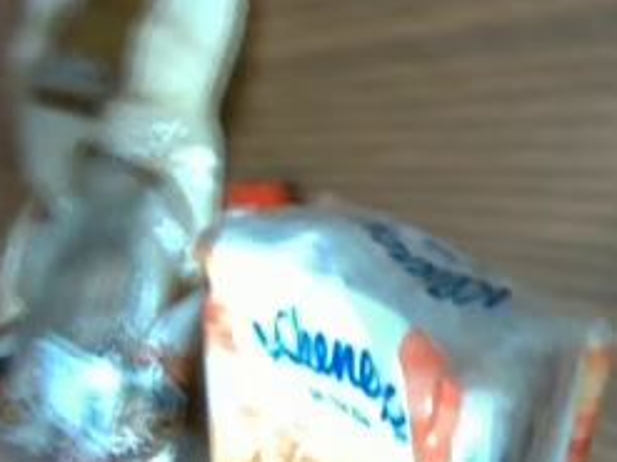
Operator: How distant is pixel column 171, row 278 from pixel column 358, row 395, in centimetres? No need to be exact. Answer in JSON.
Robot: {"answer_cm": 26}
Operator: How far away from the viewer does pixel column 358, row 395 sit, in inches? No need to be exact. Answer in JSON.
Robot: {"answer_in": 4}
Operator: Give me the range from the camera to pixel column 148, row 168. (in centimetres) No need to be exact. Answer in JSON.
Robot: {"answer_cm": 34}
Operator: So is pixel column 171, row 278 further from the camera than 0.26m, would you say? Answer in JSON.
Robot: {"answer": true}
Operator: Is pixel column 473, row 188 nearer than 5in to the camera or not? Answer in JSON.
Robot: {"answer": false}
